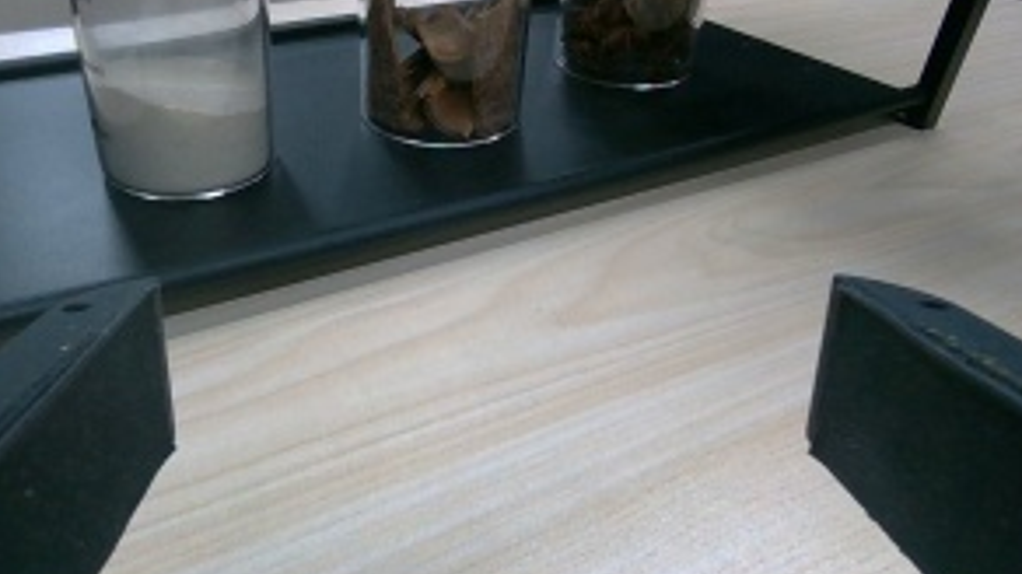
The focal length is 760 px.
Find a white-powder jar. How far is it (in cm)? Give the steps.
Pixel: (166, 47)
Opposite edges: (75, 22), (264, 7)
Apparent size = √((264 − 75)² + (22 − 7)²) = 190 px
Actual size ≈ 5.4 cm
Depth = focal length × actual size ÷ apparent size = 760 × 5.4 ÷ 190 = 21.6 cm
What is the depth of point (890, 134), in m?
0.33
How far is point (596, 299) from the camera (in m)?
0.22
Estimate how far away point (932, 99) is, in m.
0.32
